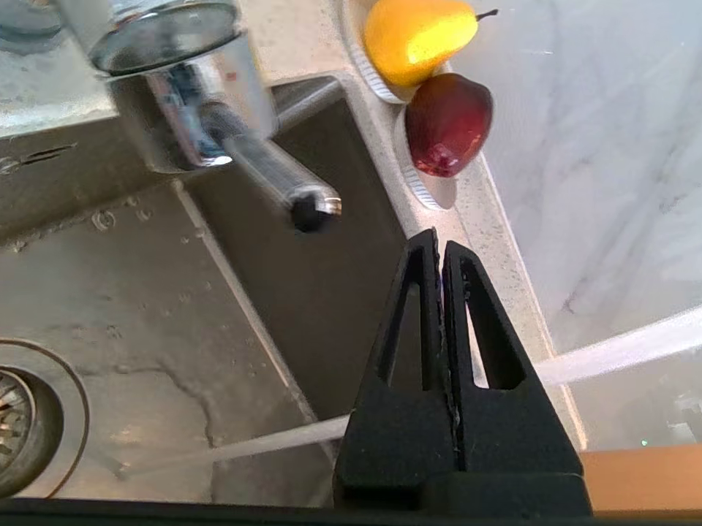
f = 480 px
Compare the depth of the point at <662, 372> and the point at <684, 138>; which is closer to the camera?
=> the point at <684, 138>
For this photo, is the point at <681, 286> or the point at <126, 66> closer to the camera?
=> the point at <126, 66>
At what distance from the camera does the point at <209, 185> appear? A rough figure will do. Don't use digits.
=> fifty-one centimetres
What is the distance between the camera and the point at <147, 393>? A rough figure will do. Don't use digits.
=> forty-three centimetres
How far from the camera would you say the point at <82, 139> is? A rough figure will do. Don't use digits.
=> twenty-three centimetres
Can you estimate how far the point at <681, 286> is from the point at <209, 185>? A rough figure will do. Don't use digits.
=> fifty centimetres
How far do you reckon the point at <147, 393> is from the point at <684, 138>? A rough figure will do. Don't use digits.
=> fifty-four centimetres
